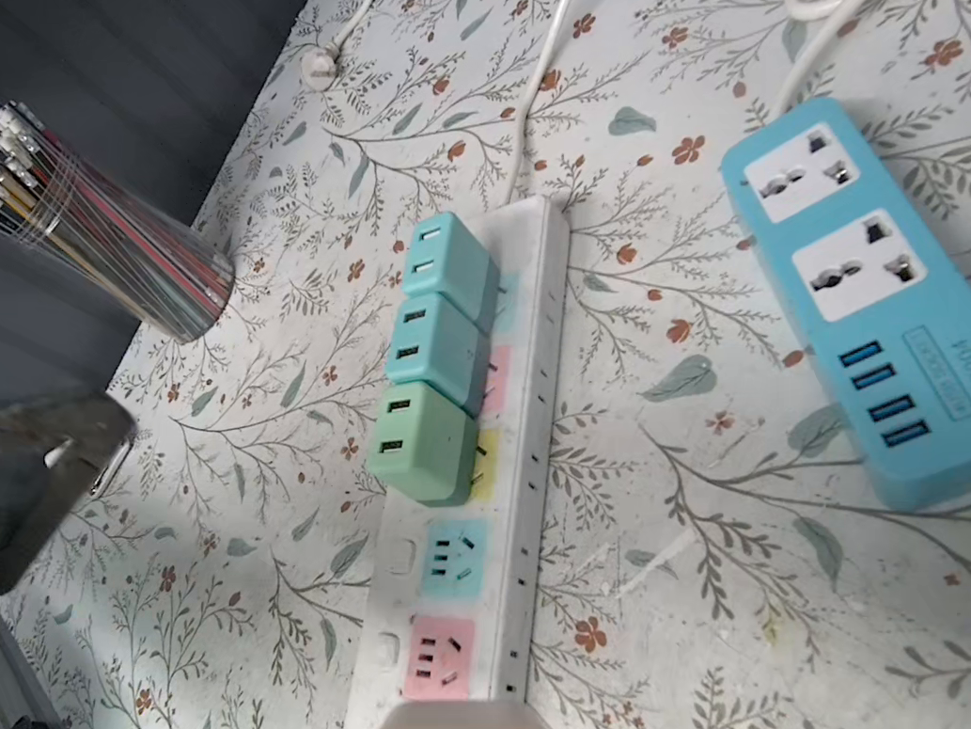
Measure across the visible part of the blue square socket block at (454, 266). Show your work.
Real span ≈ 4.7 cm
Edges: (410, 246), (496, 286)
Span in pixels = √((496 − 410)² + (286 − 246)²) = 95 px
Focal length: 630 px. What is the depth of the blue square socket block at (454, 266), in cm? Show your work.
Depth = focal length × real span / span in pixels = 630 × 4.7 / 95 = 31.2 cm
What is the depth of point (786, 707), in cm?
22.5
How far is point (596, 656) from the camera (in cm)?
26.9
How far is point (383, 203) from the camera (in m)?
0.47
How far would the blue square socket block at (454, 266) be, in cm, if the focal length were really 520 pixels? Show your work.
Depth = focal length × real span / span in pixels = 520 × 4.7 / 95 = 25.7 cm
